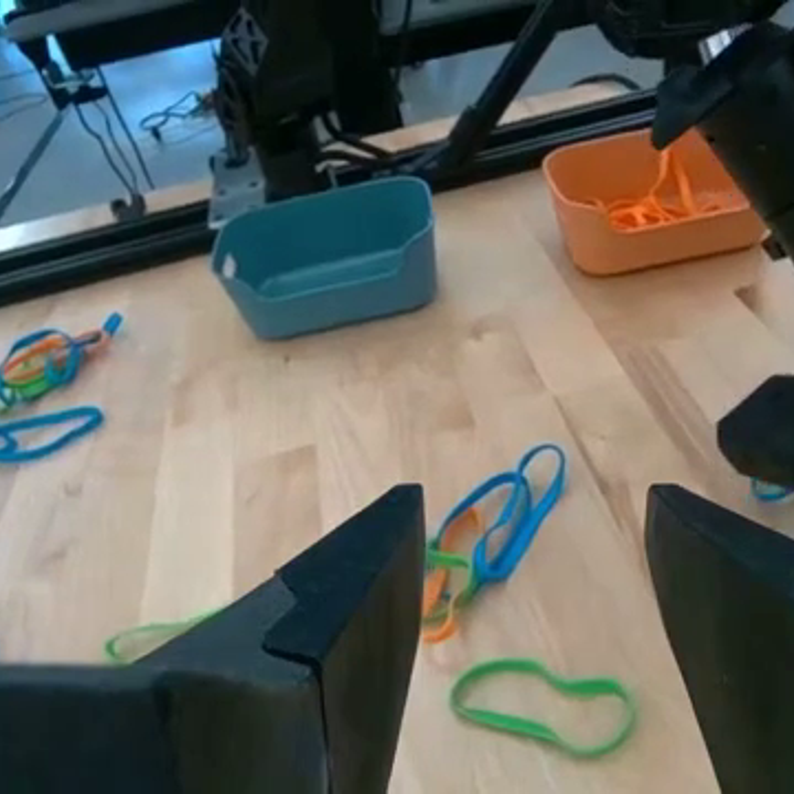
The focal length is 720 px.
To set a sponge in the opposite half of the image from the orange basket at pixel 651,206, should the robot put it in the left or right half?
Left
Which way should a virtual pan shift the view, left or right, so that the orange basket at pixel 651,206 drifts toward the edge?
Left
